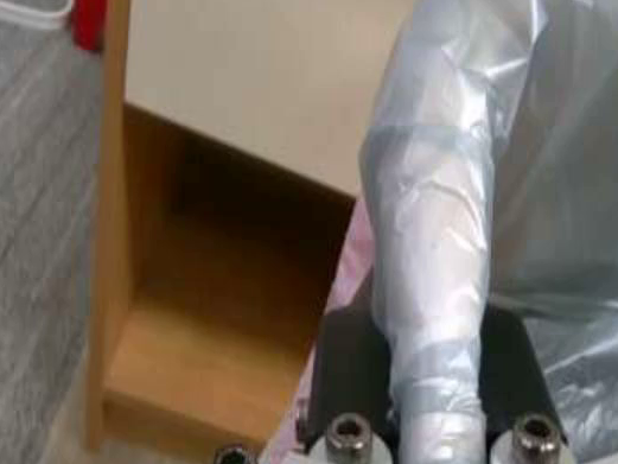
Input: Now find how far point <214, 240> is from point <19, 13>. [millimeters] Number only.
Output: 459
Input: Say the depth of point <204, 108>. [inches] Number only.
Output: 13.8
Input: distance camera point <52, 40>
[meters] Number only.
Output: 0.869
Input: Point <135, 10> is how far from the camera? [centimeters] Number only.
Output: 32.5
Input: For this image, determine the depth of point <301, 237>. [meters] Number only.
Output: 0.670
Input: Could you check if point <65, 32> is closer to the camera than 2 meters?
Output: yes
